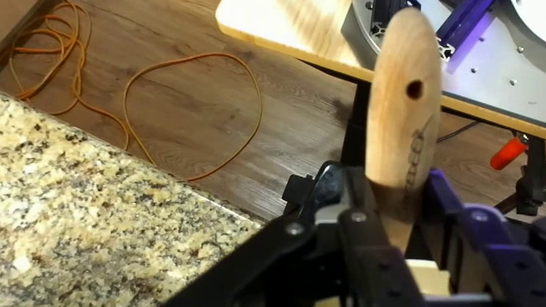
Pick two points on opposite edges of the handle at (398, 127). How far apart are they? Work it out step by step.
Physical size ≈ 2.3 cm
Endpoints: (366, 124), (437, 132)
Size in the image = √((437 - 366)² + (132 - 124)²) = 71 px
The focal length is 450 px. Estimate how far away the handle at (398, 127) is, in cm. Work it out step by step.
Depth = focal length · physical size / size in the image = 450 · 2.3 / 71 = 14.6 cm
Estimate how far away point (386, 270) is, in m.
0.10
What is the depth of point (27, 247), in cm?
41.4
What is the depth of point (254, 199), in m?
1.33
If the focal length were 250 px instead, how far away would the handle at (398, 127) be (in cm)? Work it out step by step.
Depth = focal length · physical size / size in the image = 250 · 2.3 / 71 = 8.1 cm
